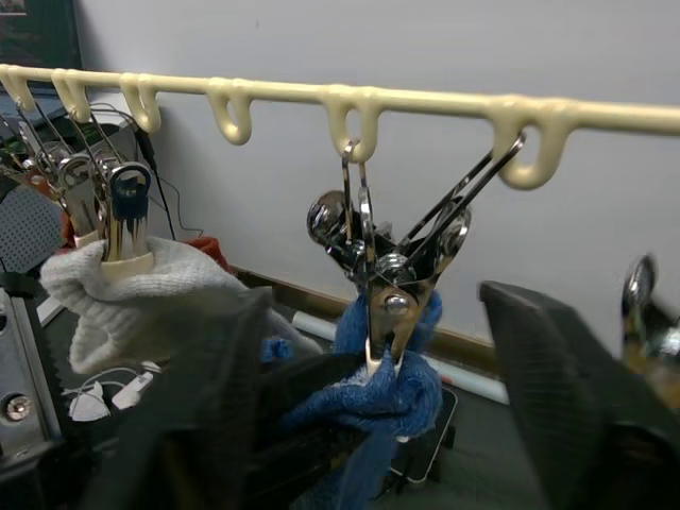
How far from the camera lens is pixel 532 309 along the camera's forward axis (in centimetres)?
8.5

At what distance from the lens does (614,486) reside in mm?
67

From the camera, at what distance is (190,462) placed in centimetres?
6.7

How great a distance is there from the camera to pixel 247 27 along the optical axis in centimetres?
80.5

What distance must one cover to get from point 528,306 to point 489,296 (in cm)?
2.0

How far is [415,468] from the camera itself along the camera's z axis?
2.714 ft

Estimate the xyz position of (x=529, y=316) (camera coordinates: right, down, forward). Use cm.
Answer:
(3.8, 1.4, 8.5)

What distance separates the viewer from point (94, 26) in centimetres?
92.2

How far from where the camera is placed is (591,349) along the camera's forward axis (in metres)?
0.073

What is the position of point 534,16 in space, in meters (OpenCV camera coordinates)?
(0.288, -0.350, 0.622)

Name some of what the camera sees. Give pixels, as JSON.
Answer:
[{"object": "blue knit ankle sock", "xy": [374, 384]}, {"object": "small metal clip", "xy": [386, 256]}]

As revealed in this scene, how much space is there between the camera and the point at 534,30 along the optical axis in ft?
2.075
